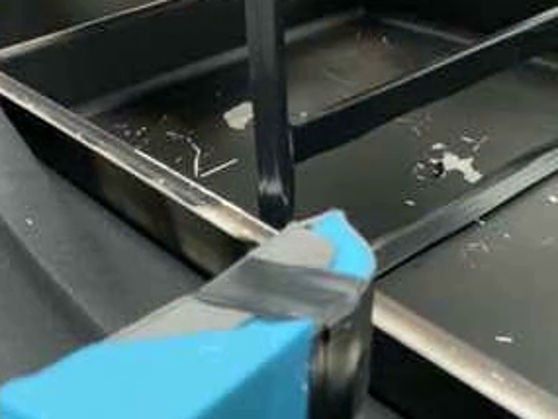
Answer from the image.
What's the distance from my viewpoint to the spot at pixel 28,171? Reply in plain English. In camera coordinates, the spot at pixel 28,171 has a depth of 31.8 cm.
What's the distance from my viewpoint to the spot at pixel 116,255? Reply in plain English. In camera coordinates, the spot at pixel 116,255 has a depth of 30.3 cm.
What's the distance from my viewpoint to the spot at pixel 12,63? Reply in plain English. In camera coordinates, the spot at pixel 12,63 has a depth of 38.6 cm.
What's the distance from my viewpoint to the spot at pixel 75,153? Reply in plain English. In camera coordinates, the spot at pixel 75,153 has a depth of 32.7 cm.
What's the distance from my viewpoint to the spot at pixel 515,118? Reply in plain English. In camera coordinates, the spot at pixel 515,118 has a depth of 39.2 cm.
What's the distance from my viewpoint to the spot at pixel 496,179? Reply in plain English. In camera coordinates, the spot at pixel 496,179 has a depth of 33.7 cm.
